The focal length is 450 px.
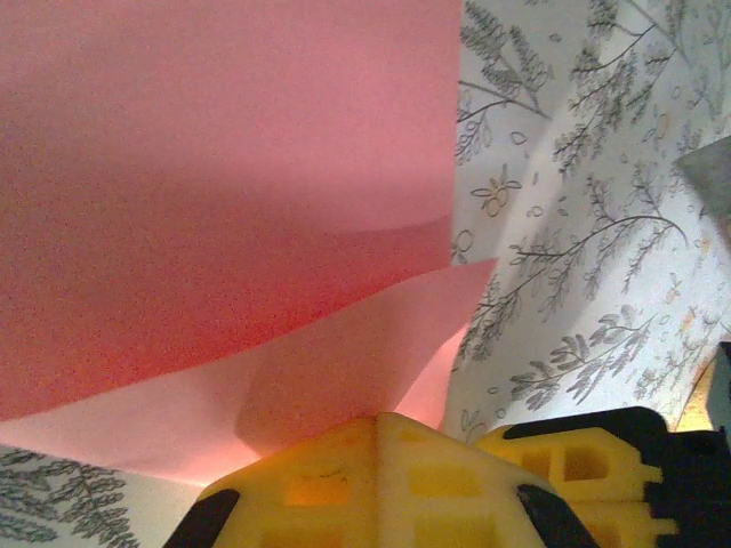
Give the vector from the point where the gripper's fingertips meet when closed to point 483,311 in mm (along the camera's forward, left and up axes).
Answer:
(30, -30, 24)

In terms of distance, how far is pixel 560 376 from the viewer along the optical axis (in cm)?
16.2

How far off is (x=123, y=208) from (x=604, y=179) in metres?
0.142

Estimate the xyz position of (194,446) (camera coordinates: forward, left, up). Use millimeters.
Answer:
(78, 31, -31)

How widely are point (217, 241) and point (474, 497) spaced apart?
56 millimetres

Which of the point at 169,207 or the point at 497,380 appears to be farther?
the point at 497,380

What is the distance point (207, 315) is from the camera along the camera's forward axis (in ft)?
0.248

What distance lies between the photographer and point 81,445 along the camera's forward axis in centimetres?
6.8

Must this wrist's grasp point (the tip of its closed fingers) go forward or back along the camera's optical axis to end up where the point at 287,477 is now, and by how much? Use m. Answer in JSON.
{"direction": "back", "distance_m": 0.025}

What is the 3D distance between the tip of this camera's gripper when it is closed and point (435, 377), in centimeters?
2.3

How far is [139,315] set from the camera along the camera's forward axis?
0.069m

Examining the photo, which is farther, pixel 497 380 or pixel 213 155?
pixel 497 380

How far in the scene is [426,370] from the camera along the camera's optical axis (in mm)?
104

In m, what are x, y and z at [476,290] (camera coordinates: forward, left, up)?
(0.118, -0.028, -0.004)

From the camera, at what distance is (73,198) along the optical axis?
61 mm

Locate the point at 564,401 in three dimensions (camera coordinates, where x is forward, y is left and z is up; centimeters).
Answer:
(17.0, -7.5, -4.9)

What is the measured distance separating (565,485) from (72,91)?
0.116 metres

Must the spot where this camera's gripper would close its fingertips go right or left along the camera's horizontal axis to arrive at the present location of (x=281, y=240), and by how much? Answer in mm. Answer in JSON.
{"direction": "left", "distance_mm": 18}

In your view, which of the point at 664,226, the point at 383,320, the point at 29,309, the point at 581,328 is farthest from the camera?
the point at 664,226

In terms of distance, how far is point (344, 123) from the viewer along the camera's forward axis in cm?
8.3

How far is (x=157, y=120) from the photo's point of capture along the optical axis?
0.064 m

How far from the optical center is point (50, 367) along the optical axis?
63 millimetres

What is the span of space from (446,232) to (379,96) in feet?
0.118

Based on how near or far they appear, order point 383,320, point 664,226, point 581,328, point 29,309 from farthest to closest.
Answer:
point 664,226 → point 581,328 → point 383,320 → point 29,309

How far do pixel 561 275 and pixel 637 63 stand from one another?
7.2 cm

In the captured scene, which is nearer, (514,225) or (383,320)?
(383,320)

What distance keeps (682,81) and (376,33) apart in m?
0.144
